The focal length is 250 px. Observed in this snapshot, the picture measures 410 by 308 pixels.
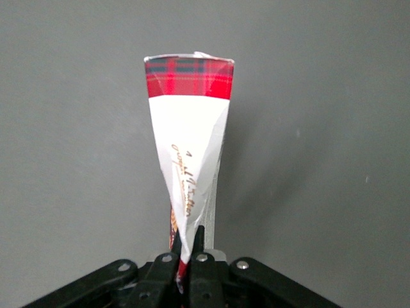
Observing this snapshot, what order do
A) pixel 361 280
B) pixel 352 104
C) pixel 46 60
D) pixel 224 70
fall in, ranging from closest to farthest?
pixel 224 70 < pixel 46 60 < pixel 352 104 < pixel 361 280

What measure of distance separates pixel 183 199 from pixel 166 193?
0.182 m

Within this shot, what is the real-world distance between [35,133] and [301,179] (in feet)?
1.056

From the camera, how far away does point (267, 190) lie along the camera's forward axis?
1.024ft

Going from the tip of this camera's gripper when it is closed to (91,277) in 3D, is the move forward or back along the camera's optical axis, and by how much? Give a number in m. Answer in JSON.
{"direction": "back", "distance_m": 0.061}

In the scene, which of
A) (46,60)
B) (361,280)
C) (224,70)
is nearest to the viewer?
(224,70)

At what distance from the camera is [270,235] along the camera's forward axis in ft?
1.043

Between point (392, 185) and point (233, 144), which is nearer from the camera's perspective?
point (233, 144)

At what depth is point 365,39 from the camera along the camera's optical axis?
30.5cm

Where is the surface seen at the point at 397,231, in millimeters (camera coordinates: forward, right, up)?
(335, 258, -101)

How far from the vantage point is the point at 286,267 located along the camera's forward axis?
32.4cm

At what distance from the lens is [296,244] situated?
323 millimetres

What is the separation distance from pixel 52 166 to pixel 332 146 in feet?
1.118

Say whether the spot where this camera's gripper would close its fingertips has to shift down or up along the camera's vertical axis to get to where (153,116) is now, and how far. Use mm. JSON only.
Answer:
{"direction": "up", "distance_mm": 74}

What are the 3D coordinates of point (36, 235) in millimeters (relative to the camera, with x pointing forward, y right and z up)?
(290, -200, -92)

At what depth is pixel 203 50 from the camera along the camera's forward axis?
0.948ft

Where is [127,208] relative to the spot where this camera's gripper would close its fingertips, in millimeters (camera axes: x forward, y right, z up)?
(134, -83, -9)

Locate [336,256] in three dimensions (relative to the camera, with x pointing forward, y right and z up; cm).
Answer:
(33.0, 17.4, -13.3)

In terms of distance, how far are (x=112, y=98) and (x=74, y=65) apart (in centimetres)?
5.4

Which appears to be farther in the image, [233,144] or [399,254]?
[399,254]

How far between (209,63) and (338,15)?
0.268 meters

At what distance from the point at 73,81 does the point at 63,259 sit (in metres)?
0.209

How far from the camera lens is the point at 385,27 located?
0.305 m

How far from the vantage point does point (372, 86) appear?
31.2 cm

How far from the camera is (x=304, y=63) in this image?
30.1cm

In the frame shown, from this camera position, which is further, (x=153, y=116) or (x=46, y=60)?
(x=46, y=60)

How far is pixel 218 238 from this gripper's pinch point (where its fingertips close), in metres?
0.158
